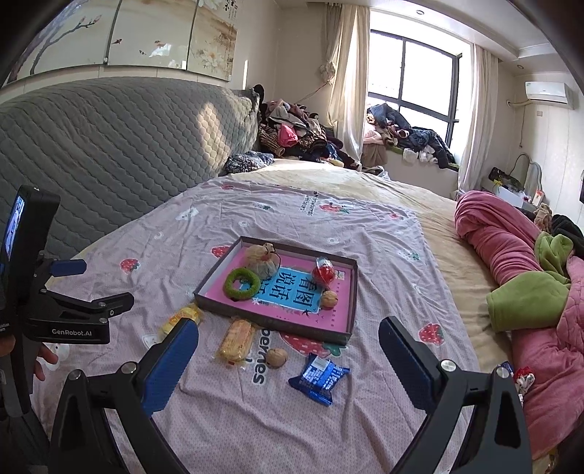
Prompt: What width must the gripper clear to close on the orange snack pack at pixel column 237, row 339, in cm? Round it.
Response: 5 centimetres wide.

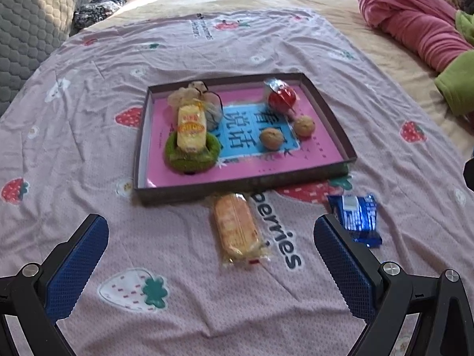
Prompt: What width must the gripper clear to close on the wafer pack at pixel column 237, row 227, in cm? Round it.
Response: 4 centimetres wide.

